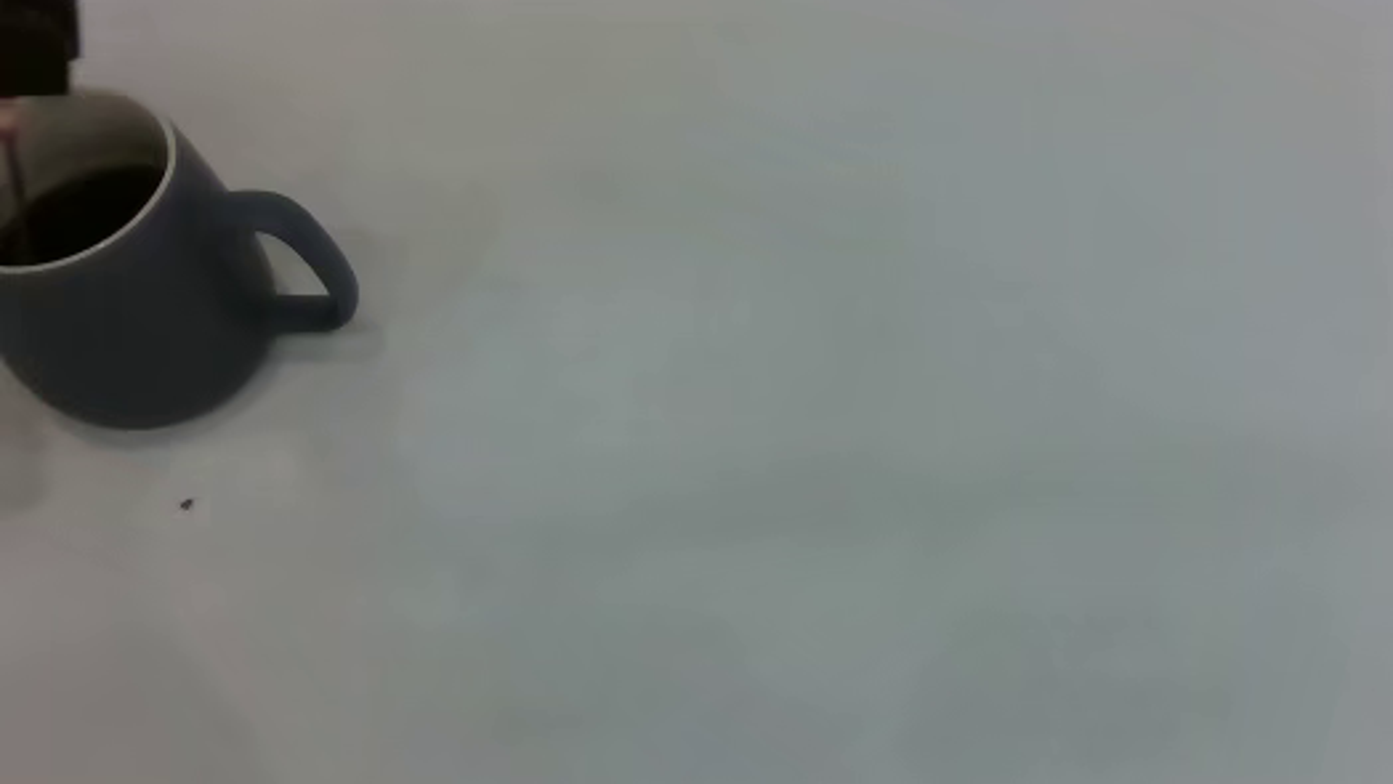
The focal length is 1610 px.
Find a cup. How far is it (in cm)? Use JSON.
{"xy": [120, 296], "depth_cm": 52.7}
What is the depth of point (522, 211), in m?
0.624
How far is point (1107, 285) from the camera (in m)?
0.597
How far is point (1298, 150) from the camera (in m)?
0.627
